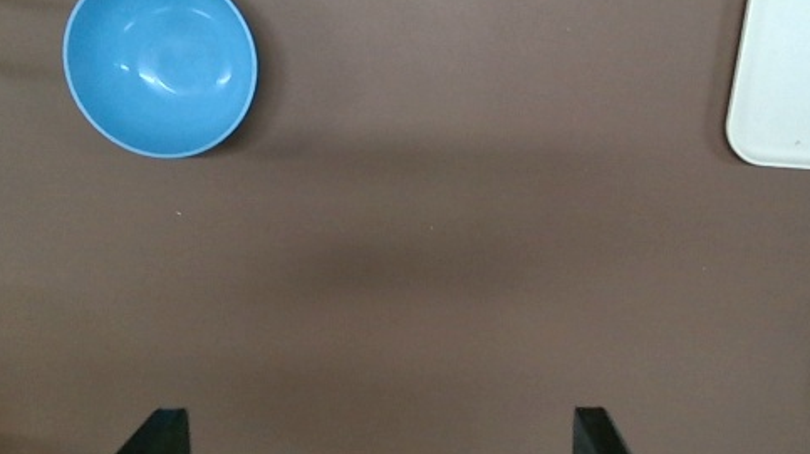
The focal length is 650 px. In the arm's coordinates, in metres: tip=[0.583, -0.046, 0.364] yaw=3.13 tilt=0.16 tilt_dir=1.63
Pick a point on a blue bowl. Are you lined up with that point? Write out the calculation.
Blue bowl: at (160, 51)
Spot straight below the gripper: (405, 141)
Offset right in the picture ≈ -0.185 m
Offset up in the picture ≈ 0.076 m
Picture right, in the arm's axes = (cos(yaw), sin(yaw)) = (cos(3.13), sin(3.13)) = (-1.000, 0.012)
Picture up, in the arm's axes = (-sin(yaw), cos(yaw)) = (-0.012, -1.000)
Move = offset right × picture right + offset up × picture up = -0.185 × (-1.000, 0.012) + 0.076 × (-0.012, -1.000) = (0.184, -0.078) m
Target = tip + move = (0.583, -0.046) + (0.184, -0.078) = (0.767, -0.124) m
Distance to move = √(0.184² + (-0.078)²) = 0.200 m
Lined up (within 0.02 m)? 0.200 ≥ 0.02, so no
